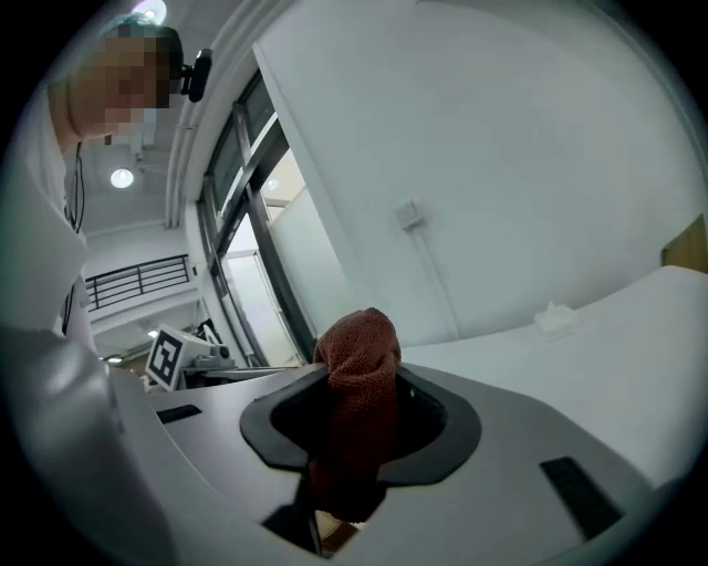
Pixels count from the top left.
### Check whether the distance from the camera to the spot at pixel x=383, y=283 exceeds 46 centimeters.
yep

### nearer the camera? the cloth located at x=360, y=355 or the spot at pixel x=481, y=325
cloth located at x=360, y=355

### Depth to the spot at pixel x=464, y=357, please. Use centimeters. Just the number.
45.2

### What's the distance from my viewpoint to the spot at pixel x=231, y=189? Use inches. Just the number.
77.1

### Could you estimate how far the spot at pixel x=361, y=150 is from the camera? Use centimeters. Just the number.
59.5

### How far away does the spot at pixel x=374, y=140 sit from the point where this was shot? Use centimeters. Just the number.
55.7

